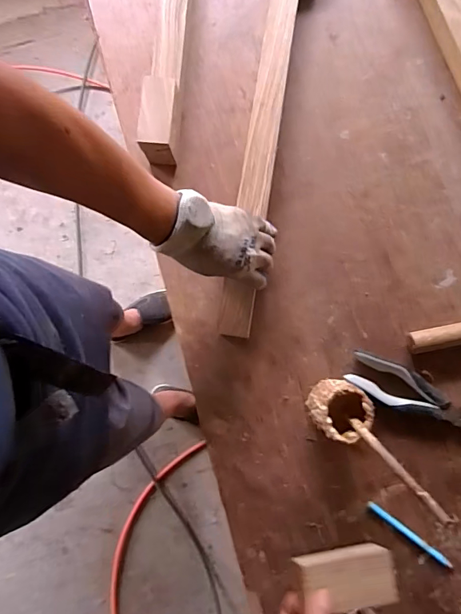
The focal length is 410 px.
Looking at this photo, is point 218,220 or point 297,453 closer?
point 218,220

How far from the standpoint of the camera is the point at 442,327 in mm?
568

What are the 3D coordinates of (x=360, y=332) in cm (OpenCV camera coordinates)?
(19.4, 3.4, 59.6)

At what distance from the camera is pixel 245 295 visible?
0.566 meters

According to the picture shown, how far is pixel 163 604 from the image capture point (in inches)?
55.92

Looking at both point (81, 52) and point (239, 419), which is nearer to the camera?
point (239, 419)

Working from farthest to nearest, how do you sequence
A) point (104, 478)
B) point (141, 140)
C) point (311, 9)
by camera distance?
point (104, 478) → point (311, 9) → point (141, 140)

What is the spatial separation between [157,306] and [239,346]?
2.712 feet

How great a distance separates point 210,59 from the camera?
65.4 centimetres

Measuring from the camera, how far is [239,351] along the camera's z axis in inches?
23.77

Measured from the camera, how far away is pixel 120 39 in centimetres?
65.5

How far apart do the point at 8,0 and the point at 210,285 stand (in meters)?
1.923

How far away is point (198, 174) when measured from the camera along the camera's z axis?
631 mm

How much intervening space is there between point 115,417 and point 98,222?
2.988ft

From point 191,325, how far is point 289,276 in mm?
159

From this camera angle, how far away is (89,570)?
1.448m

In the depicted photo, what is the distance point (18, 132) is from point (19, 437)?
0.266 meters

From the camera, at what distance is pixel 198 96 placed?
2.107 ft

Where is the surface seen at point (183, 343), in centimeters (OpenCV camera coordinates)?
(-6.1, 4.6, 60.6)

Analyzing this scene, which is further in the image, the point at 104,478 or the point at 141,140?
the point at 104,478

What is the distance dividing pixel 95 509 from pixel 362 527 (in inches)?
43.46

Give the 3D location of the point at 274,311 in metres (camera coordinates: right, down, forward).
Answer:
(0.068, 0.003, 0.606)

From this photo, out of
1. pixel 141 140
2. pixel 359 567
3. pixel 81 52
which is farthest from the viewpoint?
pixel 81 52
